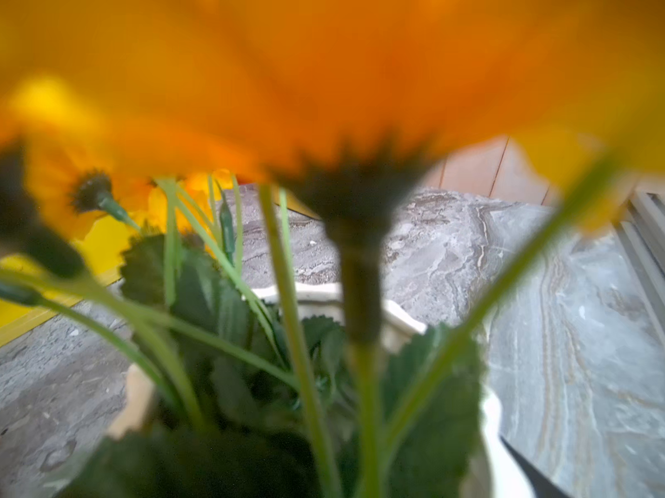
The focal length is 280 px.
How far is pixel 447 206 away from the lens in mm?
349

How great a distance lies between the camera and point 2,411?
0.134 metres

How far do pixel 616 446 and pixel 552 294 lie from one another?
0.346 feet

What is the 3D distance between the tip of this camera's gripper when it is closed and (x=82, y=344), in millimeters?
176

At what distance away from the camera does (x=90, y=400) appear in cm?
14.3

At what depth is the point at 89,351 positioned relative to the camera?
0.167 meters

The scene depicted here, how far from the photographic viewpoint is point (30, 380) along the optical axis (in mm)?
149

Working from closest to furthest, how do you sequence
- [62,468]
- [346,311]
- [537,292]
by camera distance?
[346,311]
[62,468]
[537,292]

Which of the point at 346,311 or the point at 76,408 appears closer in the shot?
the point at 346,311

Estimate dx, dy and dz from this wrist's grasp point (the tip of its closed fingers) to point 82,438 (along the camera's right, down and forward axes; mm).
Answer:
(-117, 38, 34)

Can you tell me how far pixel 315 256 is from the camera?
0.260 metres

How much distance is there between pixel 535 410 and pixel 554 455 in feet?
0.066

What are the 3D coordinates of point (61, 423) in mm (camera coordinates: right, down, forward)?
(-144, 86, 132)

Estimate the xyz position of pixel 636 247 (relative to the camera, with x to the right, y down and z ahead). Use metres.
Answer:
(0.278, -0.001, 0.286)

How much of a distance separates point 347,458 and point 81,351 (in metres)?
0.196

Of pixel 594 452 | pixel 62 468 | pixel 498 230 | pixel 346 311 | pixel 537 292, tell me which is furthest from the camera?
pixel 498 230

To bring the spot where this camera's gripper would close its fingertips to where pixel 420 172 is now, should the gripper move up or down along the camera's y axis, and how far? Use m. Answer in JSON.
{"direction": "up", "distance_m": 0.065}

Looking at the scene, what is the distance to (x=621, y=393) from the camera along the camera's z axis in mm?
163

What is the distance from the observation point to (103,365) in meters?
0.159

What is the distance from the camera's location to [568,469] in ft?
0.432

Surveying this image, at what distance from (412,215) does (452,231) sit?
47 mm

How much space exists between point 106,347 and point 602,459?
273 mm

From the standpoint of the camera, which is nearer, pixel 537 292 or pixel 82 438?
pixel 82 438

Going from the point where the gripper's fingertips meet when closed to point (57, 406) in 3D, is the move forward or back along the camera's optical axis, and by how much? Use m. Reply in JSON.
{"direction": "forward", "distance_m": 0.045}

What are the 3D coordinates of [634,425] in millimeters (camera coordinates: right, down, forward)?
(146, 81, 150)

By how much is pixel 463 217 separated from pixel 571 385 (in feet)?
0.630

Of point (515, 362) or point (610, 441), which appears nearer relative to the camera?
point (610, 441)
